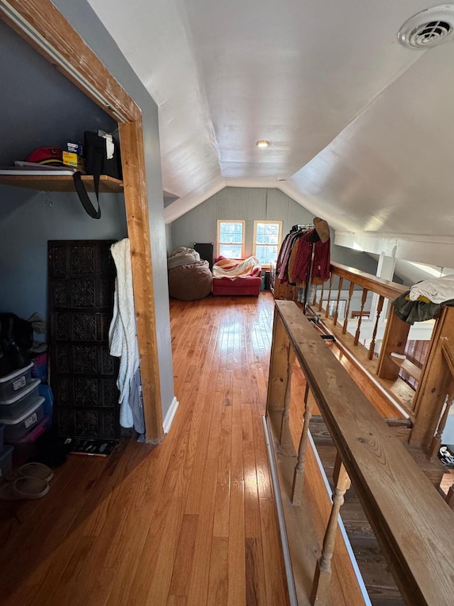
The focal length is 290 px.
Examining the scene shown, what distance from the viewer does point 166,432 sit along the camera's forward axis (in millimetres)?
1958

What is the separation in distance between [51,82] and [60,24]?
488 mm

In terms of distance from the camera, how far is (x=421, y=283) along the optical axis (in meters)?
1.66

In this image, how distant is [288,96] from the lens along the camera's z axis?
204 cm

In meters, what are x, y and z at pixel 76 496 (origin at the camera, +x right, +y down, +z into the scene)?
(-0.79, 1.03, 1.50)

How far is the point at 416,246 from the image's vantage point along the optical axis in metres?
3.83

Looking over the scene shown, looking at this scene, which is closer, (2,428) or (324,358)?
(324,358)

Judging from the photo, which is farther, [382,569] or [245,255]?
[245,255]

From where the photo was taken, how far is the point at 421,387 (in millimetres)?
1663

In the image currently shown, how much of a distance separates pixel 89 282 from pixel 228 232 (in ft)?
20.0

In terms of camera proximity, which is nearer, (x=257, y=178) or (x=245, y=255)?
(x=257, y=178)

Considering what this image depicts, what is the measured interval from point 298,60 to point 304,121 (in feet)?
3.19

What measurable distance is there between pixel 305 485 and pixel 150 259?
151 centimetres

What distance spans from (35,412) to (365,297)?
2.77 meters

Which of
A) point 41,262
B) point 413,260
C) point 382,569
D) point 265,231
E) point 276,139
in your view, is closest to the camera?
point 382,569

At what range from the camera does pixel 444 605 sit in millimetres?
353

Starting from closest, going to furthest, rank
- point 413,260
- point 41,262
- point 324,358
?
1. point 324,358
2. point 41,262
3. point 413,260

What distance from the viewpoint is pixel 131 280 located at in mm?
1678

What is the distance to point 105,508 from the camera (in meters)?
1.44

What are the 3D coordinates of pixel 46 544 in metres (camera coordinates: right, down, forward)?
(-0.81, 1.09, 1.27)

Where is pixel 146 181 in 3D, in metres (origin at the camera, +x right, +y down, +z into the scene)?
(-0.44, -0.67, 1.62)

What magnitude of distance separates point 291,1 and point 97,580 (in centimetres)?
247

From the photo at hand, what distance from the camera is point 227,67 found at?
1.68 metres
